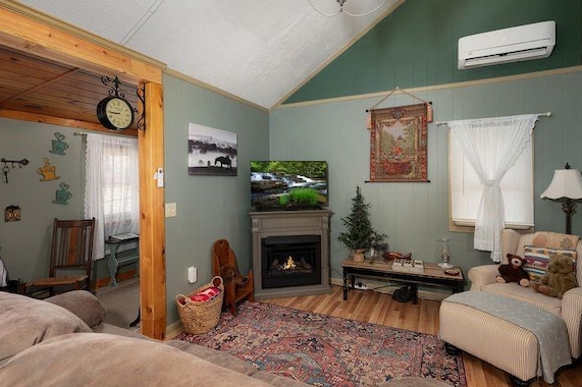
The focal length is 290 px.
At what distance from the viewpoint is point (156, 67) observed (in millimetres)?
2531

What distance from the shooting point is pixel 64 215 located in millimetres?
3878

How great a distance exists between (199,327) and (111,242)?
2.20 metres

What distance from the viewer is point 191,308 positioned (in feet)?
8.66

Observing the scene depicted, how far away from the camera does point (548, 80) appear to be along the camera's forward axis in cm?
296

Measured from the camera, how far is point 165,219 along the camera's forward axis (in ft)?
8.72

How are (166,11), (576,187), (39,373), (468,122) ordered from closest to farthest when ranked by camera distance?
(39,373), (166,11), (576,187), (468,122)

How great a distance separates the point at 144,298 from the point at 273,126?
2.81 metres

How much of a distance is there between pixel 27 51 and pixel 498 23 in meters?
4.24

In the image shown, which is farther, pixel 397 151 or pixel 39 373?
pixel 397 151

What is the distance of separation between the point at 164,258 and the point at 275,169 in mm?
1639

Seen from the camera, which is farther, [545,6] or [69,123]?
[69,123]

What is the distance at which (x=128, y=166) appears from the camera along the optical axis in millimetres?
4401

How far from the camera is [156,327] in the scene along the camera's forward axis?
8.42 feet

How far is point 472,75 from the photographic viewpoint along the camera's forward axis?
3.24 m

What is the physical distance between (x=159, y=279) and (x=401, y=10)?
4.03 m

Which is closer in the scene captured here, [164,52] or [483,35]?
[164,52]

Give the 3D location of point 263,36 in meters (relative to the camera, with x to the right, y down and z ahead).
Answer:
(-0.28, -1.62, 2.93)

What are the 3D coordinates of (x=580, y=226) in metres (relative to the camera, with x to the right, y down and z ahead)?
(2.86, 0.32, 2.89)

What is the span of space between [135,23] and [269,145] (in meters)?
2.46

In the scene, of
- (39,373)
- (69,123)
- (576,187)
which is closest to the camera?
(39,373)

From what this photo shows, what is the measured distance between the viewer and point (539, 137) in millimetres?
3007

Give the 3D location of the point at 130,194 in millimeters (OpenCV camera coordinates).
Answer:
(-2458, 5, 4442)
